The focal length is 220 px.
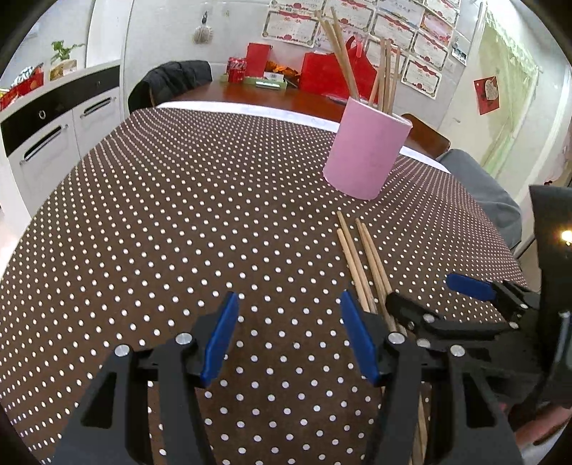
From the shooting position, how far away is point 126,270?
125 millimetres

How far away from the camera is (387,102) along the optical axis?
22.7 centimetres

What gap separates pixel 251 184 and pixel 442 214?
304 mm

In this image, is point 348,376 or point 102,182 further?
point 102,182

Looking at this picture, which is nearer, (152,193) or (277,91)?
(152,193)

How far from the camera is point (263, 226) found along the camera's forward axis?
186 millimetres

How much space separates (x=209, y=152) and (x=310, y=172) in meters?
0.130

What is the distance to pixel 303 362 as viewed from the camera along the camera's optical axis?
0.374 feet

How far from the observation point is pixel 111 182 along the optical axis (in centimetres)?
18.0

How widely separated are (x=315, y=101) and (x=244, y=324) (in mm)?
795

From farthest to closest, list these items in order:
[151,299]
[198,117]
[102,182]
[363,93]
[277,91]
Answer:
[363,93] → [277,91] → [198,117] → [102,182] → [151,299]

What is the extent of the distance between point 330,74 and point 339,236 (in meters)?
0.973

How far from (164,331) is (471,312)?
11.12 inches

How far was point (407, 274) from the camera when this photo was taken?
0.184 metres

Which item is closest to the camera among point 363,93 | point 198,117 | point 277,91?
point 198,117

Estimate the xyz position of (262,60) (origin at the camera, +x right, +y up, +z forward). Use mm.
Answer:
(-112, 804, 800)

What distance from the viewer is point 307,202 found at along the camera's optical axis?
0.727 feet

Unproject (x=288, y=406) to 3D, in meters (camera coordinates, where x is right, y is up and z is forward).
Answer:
(0.001, -0.094, 0.093)

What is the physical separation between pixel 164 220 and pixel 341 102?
3.108 ft

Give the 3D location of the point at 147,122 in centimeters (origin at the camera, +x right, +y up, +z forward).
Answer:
(-24.7, 19.9, 30.1)

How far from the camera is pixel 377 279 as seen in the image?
0.548ft

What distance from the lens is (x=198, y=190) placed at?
0.654 feet

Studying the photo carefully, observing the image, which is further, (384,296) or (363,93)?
(363,93)
